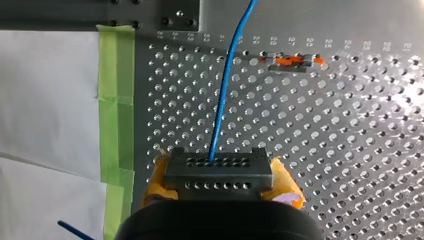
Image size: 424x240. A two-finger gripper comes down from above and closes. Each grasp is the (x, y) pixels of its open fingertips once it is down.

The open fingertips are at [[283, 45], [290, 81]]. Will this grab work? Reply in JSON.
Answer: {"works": true}

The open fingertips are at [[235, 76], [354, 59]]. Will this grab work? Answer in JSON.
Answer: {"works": true}

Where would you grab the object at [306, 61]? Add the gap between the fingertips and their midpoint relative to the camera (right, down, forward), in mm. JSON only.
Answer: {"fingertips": [[290, 82], [292, 41]], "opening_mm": 29, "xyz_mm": [58, -49, 223]}

